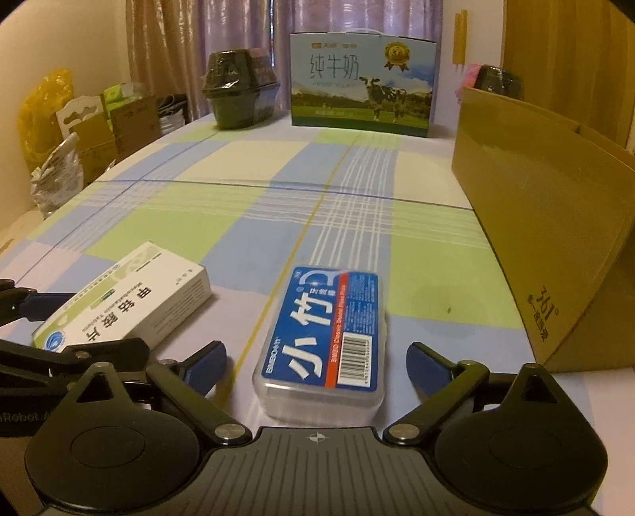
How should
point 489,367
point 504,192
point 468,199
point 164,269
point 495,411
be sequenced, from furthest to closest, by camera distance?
point 468,199
point 504,192
point 164,269
point 489,367
point 495,411

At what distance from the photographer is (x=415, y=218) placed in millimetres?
281

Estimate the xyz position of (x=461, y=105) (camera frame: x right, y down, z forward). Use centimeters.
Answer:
(19.3, -22.5, 31.6)

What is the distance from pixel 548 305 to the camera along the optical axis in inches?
5.55

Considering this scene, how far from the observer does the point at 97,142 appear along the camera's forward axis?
2.877 feet

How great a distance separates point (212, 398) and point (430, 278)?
0.554ft

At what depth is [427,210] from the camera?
0.965 ft

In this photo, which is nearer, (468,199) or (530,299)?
(530,299)

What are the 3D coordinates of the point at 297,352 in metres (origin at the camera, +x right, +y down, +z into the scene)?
(-0.008, 0.031, 0.114)

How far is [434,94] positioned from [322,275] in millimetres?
1463

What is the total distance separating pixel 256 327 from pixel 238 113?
512mm

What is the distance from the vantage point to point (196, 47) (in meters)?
1.164

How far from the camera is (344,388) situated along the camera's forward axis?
0.335 ft

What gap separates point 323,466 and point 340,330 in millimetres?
78

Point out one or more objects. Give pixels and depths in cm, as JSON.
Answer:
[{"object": "open brown cardboard carton", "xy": [552, 222], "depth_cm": 14.0}, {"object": "blue label", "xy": [324, 341], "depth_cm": 11.9}]

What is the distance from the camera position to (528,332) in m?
0.161

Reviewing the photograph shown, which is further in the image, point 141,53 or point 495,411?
point 141,53

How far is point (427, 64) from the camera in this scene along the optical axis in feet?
1.355
